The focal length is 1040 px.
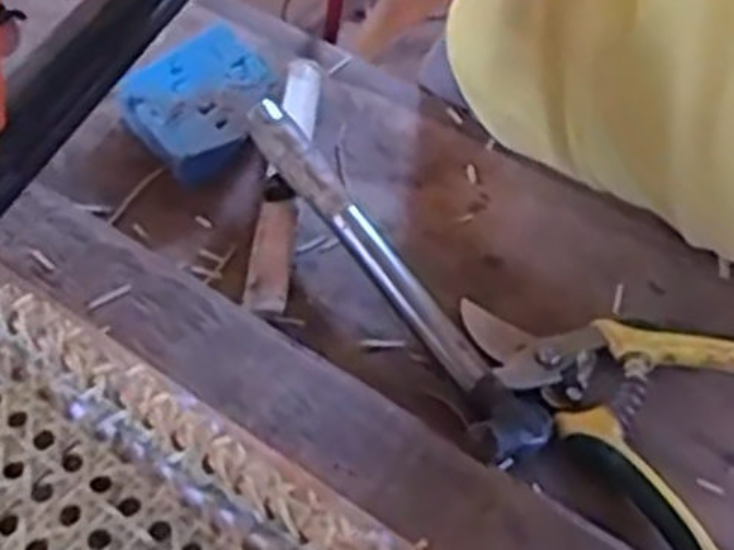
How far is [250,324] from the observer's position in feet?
1.429

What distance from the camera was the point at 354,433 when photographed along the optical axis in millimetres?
407

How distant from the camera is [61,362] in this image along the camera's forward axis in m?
0.380

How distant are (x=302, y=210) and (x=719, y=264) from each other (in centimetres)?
22.9

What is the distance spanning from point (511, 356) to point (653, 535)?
0.346ft

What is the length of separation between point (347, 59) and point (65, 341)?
0.360m

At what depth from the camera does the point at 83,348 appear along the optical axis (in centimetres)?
37.1

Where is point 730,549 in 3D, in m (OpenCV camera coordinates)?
(0.160, 0.119, 0.476)

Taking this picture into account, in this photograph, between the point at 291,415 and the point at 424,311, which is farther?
the point at 424,311

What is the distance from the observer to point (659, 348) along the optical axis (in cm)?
51.7

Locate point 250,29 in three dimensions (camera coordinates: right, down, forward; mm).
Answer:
(-75, -159, 654)

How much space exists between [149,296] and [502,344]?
0.609 feet

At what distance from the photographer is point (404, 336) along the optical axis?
1.752 ft

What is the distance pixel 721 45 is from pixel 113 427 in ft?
0.791

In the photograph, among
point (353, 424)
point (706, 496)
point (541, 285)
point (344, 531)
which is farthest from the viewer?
point (541, 285)

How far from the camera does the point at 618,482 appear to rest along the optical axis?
1.598 ft

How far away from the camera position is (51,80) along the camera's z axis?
38.3cm

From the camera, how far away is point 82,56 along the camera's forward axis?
395 mm

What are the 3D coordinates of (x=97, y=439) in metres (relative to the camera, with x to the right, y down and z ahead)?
(-0.094, 0.057, 0.366)

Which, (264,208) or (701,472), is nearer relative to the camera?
(701,472)

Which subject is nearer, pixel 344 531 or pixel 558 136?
pixel 344 531

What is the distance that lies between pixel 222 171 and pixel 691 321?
0.891ft

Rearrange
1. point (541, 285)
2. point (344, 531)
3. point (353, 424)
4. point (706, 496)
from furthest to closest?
point (541, 285) → point (706, 496) → point (353, 424) → point (344, 531)
